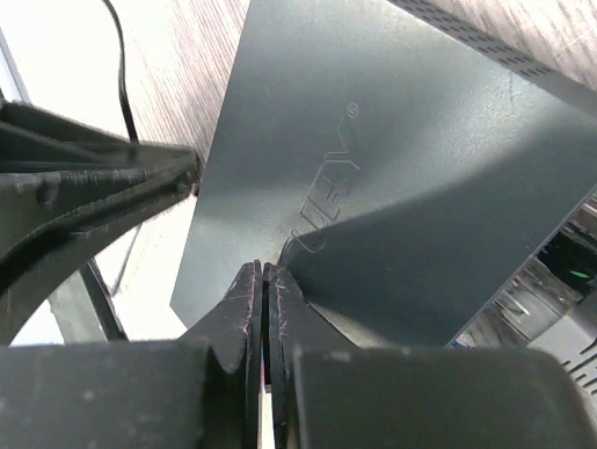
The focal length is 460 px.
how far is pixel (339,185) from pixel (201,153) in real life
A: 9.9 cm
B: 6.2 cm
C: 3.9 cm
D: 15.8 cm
A: 9.9 cm

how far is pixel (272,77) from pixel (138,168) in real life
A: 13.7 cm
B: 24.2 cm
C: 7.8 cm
C: 7.8 cm

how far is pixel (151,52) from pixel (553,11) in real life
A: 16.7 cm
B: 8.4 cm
A: 16.7 cm

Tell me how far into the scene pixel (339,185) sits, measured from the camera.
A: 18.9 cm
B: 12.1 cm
B: 12.1 cm

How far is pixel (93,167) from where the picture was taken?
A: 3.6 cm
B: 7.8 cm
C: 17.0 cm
C: 17.0 cm

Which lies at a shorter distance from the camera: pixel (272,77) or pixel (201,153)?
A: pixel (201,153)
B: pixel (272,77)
B: pixel (272,77)

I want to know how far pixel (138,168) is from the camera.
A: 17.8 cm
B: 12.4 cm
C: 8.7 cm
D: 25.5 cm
A: 17.8 cm

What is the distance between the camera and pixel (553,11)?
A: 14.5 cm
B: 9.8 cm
B: 9.8 cm

